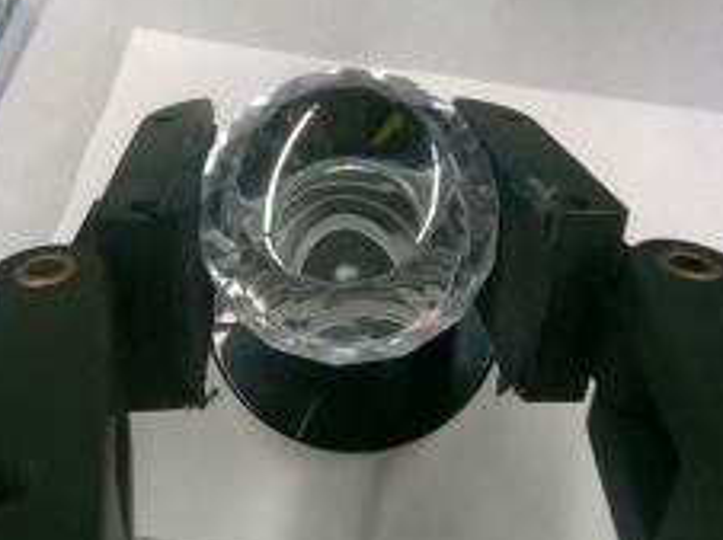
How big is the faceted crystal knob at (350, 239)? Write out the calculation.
True span ≈ 3.6 cm
Opposite edges: (350, 71), (350, 362)
Span in the image = 362 − 71 = 291 px
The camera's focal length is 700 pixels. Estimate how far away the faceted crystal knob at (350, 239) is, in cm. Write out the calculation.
Depth = focal length × true span ÷ span in the image = 700 × 3.6 ÷ 291 = 8.7 cm
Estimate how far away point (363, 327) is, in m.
0.084
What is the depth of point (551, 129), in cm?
14.9
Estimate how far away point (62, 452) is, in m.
0.054
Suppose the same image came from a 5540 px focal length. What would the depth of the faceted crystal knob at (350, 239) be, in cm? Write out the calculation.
Depth = focal length × true span ÷ span in the image = 5540 × 3.6 ÷ 291 = 68.5 cm
